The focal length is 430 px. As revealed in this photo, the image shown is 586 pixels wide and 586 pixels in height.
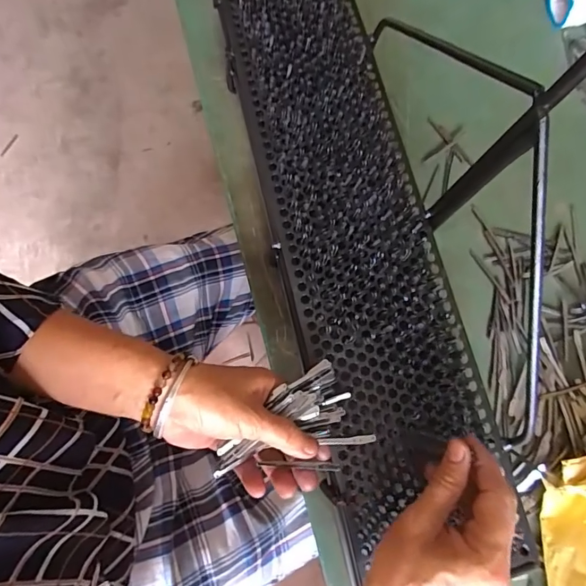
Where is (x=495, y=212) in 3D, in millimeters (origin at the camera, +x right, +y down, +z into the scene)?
(225, -89, 468)

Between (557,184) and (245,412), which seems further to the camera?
(557,184)

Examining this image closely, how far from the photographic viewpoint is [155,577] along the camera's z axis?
0.391 metres

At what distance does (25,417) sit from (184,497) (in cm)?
21.4

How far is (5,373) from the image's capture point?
291 mm

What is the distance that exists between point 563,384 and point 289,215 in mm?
330

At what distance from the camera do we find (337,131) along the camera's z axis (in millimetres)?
400

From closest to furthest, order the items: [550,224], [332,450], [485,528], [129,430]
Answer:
[485,528] → [332,450] → [129,430] → [550,224]

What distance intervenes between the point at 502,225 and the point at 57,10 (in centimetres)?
137.8

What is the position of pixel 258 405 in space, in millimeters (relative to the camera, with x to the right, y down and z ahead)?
(-24, 80, 308)

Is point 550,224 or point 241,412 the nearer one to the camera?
point 241,412

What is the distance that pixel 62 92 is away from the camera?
4.023 ft

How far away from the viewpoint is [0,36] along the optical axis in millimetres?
1233

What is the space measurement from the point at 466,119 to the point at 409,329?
0.988ft

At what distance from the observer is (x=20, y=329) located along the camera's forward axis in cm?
28.8

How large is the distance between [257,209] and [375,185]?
135 millimetres

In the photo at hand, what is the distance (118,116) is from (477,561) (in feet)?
4.357

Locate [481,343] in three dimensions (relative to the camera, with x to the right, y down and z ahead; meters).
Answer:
(0.197, 0.053, 0.446)

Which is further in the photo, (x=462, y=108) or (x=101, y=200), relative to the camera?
(x=101, y=200)

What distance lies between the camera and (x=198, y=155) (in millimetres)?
1131

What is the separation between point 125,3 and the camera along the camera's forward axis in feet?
4.124

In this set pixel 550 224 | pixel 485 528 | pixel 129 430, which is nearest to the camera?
pixel 485 528

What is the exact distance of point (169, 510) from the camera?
0.415 m
